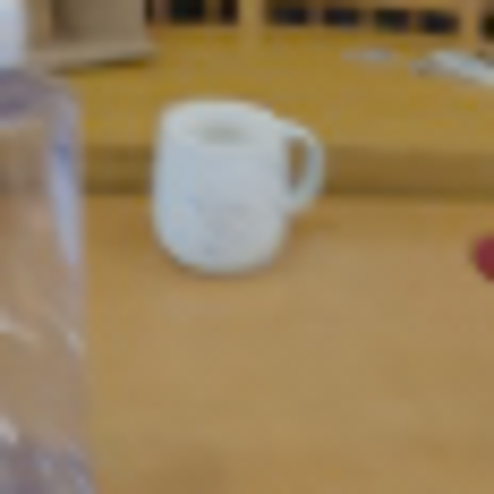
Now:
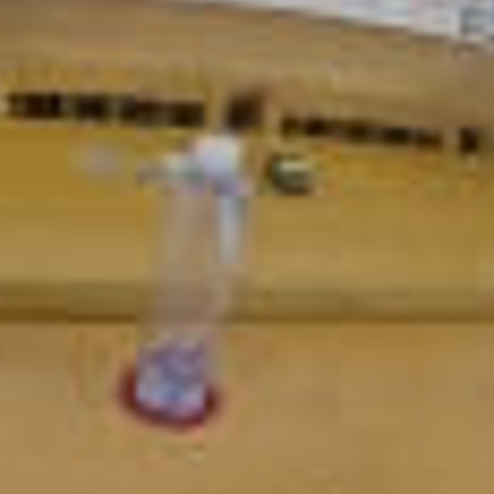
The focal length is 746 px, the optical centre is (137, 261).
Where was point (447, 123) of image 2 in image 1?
out of view
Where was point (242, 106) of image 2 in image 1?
[492, 18]
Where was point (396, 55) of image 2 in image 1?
out of view
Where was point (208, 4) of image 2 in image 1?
out of view
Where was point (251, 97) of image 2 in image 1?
out of view
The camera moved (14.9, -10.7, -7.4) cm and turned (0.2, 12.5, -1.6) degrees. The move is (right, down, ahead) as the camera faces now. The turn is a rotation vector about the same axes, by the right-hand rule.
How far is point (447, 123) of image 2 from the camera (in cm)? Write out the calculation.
In image 1: out of view, so can't triangulate
Depth ≈ 122.9 cm
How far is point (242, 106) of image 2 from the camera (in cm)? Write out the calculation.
In image 1: (492, 18)
Lens distortion: too large to triangulate
Depth ≈ 115.3 cm
